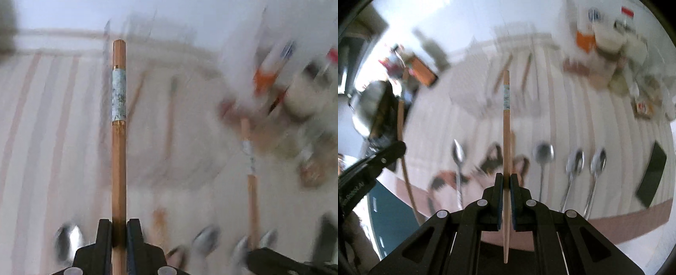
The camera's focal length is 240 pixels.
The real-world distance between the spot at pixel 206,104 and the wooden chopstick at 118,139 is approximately 0.369 meters.
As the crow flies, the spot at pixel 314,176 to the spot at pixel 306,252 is 0.174 meters.
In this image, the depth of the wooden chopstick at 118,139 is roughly 0.126 meters.
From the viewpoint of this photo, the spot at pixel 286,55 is 0.415 meters away.
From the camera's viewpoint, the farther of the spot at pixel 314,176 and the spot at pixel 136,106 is the spot at pixel 314,176.
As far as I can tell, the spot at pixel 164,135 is 0.405 meters from the camera.
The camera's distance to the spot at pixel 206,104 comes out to 0.474 meters.
